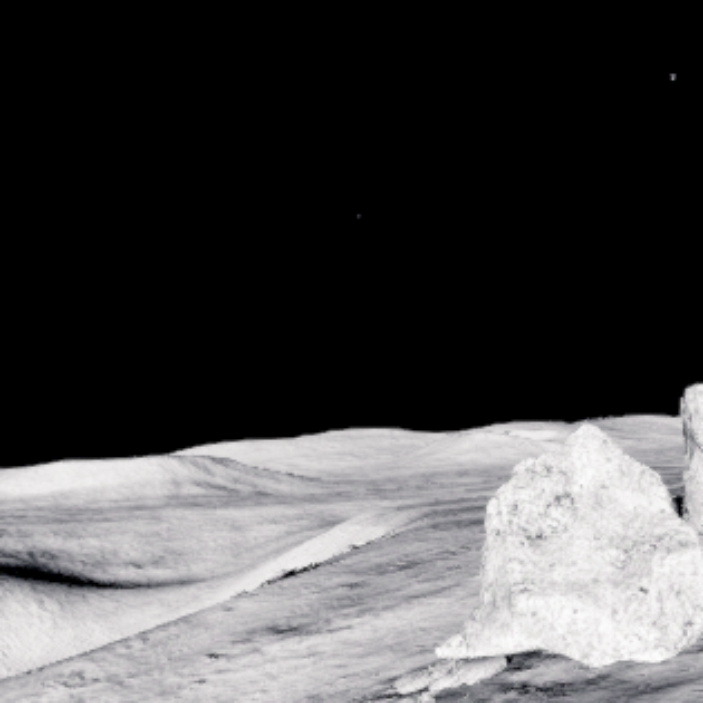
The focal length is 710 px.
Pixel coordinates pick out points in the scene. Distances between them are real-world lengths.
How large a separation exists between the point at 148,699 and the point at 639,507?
24191 mm

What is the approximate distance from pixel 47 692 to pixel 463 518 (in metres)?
41.7

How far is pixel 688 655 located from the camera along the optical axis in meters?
15.8

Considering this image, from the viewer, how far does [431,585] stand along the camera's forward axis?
3632 cm

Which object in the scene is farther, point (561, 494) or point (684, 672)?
point (561, 494)

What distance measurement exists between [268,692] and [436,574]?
43.8 ft

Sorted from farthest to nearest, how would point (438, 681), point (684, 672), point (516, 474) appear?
point (516, 474) → point (438, 681) → point (684, 672)

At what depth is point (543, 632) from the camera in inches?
687

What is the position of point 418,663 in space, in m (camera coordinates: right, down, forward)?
(2.37, 10.55, 23.84)

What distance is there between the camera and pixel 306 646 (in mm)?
32688

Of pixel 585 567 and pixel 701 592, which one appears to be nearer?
pixel 701 592

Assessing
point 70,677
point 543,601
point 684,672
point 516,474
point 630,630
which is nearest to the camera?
point 684,672

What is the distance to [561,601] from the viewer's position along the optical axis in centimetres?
1712

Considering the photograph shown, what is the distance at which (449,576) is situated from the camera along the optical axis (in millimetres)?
37079

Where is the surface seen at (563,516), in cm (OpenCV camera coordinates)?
(629, 493, 2044)

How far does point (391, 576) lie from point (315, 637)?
29.6 ft

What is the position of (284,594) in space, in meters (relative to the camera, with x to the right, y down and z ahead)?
(-3.88, 15.33, 45.03)

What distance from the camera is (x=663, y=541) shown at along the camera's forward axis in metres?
18.6

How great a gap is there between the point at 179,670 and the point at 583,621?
2529 cm

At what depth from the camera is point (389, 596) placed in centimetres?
3679

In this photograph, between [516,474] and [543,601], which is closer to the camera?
[543,601]

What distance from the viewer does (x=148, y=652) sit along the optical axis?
133 ft

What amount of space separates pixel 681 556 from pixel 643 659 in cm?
293
